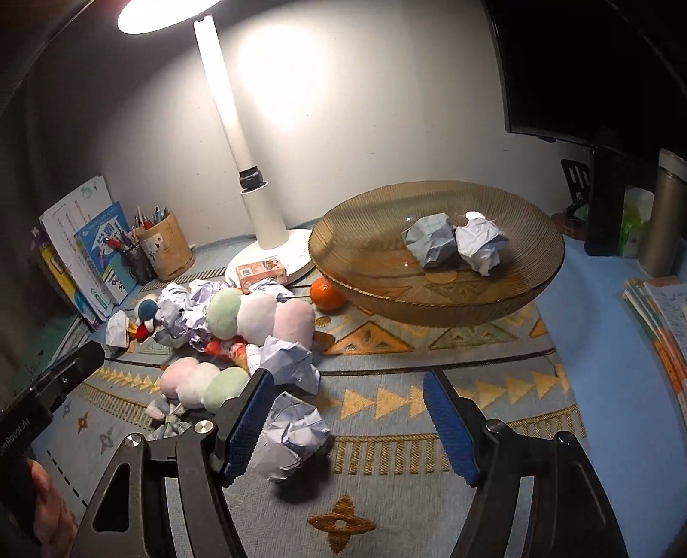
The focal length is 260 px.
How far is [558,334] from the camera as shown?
0.193m

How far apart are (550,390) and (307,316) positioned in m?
0.218

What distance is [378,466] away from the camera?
0.157 metres

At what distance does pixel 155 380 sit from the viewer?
258 millimetres

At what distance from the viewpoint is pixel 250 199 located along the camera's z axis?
0.345 meters

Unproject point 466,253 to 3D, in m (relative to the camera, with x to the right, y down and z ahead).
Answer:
(0.127, -0.054, 0.258)

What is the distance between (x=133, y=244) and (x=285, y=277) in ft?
1.553

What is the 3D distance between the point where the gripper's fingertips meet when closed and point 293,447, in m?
0.064

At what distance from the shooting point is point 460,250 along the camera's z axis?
26.5 cm

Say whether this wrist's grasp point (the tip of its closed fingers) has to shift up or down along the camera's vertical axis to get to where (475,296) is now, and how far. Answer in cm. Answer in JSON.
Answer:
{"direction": "up", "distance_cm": 4.4}

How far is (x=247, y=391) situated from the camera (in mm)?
96

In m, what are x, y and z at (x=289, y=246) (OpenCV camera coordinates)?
(-0.087, -0.088, 0.390)

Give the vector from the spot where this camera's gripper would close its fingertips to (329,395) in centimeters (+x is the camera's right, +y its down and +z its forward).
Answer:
(-1.5, 3.8, 8.0)

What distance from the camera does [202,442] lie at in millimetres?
65

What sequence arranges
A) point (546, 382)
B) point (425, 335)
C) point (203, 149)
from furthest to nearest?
point (203, 149), point (425, 335), point (546, 382)

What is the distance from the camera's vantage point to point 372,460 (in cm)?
16.1

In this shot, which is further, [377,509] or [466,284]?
[466,284]

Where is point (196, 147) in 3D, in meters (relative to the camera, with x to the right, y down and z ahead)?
(-0.274, -0.286, 0.362)

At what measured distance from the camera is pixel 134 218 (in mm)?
459

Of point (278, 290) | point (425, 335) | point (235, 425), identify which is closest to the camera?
point (235, 425)

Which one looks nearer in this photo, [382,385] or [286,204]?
[382,385]

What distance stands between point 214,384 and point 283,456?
0.102 m

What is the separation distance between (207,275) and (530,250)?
1.613 feet

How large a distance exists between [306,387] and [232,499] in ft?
0.374

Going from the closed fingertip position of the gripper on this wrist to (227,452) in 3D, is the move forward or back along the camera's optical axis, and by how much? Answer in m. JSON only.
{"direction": "back", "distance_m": 0.064}

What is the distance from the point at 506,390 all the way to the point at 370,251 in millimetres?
235

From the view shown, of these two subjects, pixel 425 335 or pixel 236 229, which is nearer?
pixel 425 335
